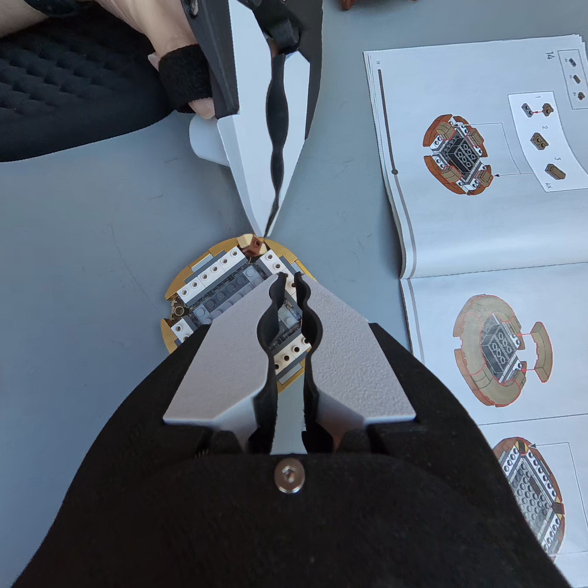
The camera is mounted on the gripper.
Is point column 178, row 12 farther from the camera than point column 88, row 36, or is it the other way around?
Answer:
Probably point column 88, row 36.
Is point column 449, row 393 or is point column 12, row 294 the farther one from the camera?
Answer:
That would be point column 12, row 294.
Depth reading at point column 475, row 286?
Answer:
Point column 475, row 286 sits about 18.1 cm away.
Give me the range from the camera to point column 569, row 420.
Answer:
The camera is 16.7 cm from point column 569, row 420.
